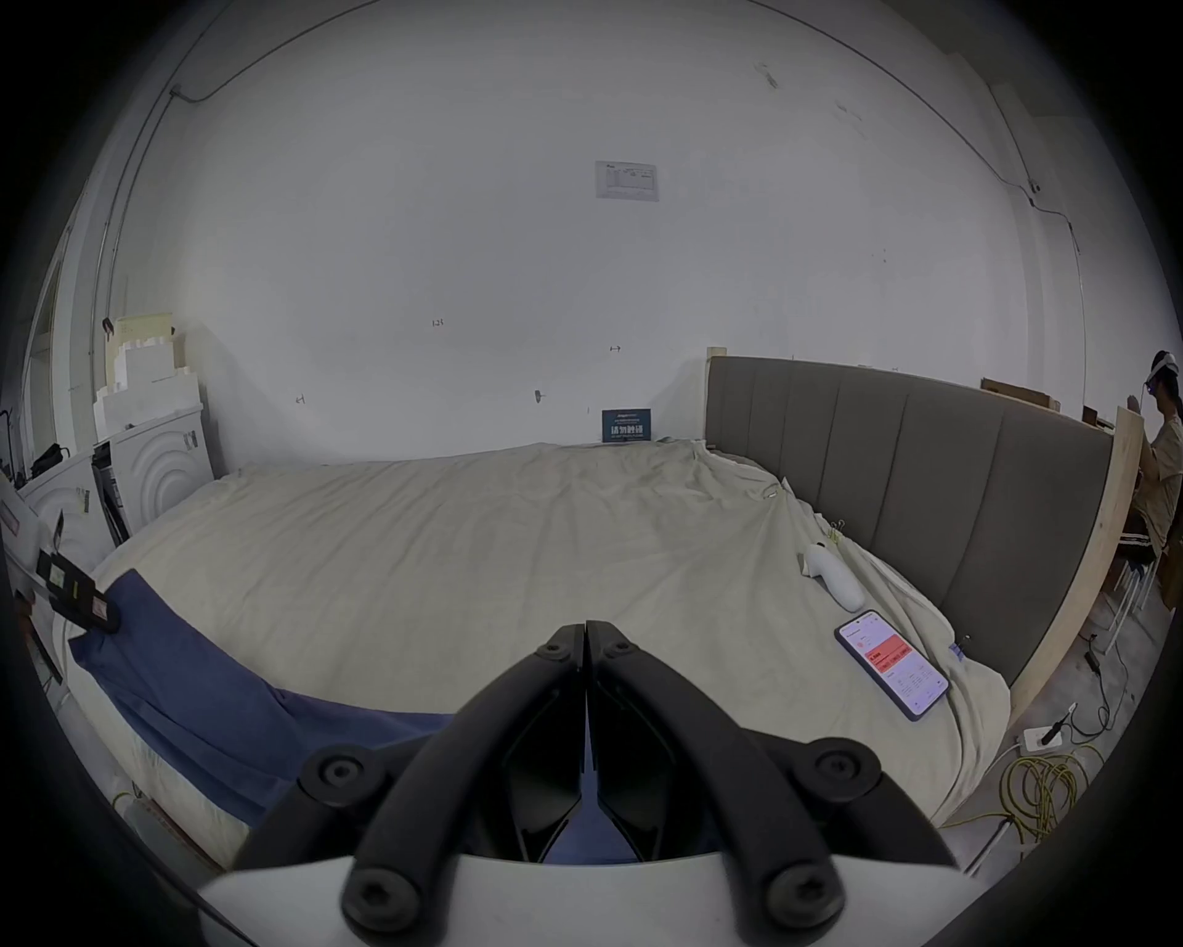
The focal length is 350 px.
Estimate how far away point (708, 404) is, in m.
1.111
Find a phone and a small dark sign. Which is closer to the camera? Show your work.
Phone: pixel (877, 646), depth ≈ 29.3 cm
Small dark sign: pixel (621, 425), depth ≈ 123.9 cm
Comparison: 29.3 < 123.9
Closer to the camera: phone
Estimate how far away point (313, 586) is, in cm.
42.8
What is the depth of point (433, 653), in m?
0.350
